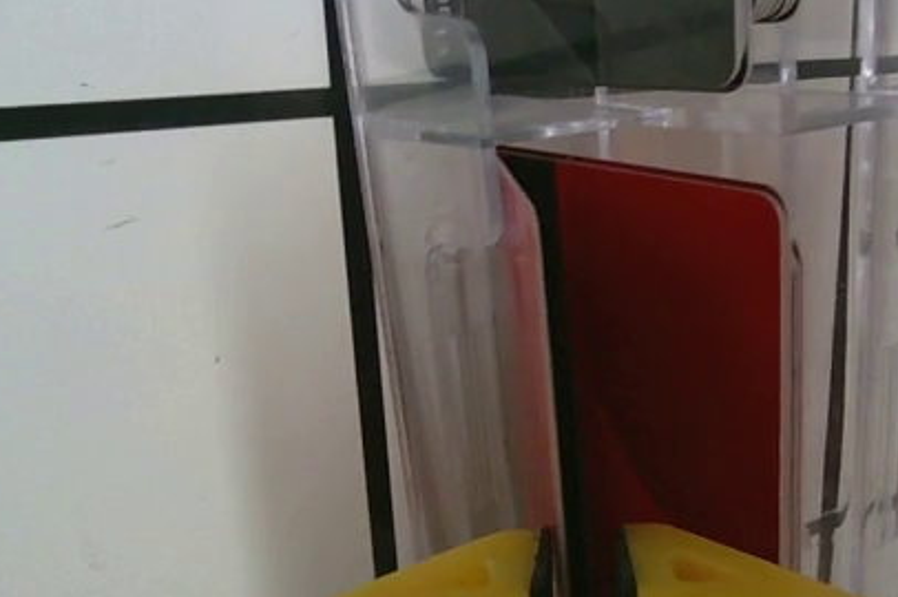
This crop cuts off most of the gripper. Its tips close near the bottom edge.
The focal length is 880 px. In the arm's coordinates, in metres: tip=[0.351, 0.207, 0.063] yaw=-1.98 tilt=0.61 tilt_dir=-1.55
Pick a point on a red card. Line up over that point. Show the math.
Red card: pixel (677, 354)
Spot straight below the gripper: (414, 426)
Error right in the image ≈ 0.016 m
Error up in the image ≈ 0.021 m
Image right, in the arm's axes = (cos(yaw), sin(yaw)) = (cos(-1.98), sin(-1.98)) = (-0.398, -0.917)
Image up, in the arm's axes = (-sin(yaw), cos(yaw)) = (0.917, -0.398)
Move = error right × image right + error up × image up = 0.016 × (-0.398, -0.917) + 0.021 × (0.917, -0.398) = (0.013, -0.023) m
Target = tip + move = (0.351, 0.207) + (0.013, -0.023) = (0.364, 0.184) m
Distance to move = √(0.013² + (-0.023)²) = 0.026 m
Already lined up (within 0.02 m)? 0.026 ≥ 0.02, so no
